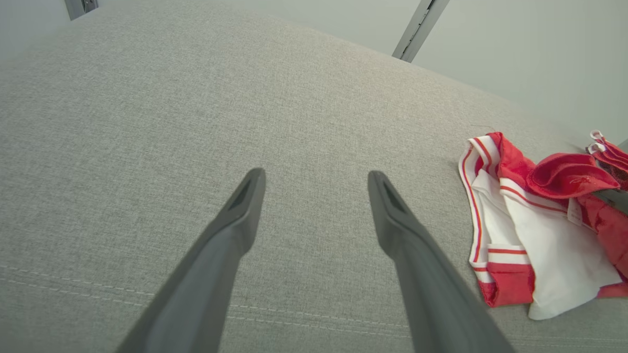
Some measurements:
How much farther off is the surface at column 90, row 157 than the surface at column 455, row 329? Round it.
roughly 13 cm
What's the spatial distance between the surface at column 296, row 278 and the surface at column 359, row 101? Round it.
roughly 23 cm
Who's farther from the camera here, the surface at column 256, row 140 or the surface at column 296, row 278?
the surface at column 256, row 140
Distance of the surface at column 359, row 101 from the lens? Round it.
roughly 32 cm
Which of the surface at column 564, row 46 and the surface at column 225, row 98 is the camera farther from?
the surface at column 564, row 46
